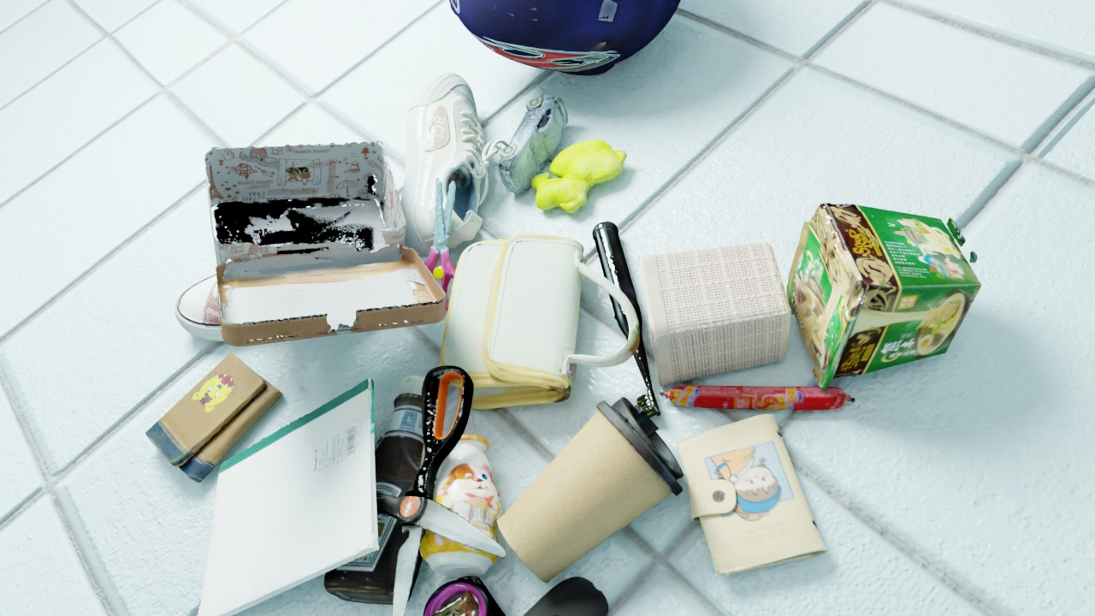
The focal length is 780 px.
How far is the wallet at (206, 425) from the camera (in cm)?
77.6
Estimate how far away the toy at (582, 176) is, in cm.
83.1
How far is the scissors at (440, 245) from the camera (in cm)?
78.2
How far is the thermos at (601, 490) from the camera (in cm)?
60.7
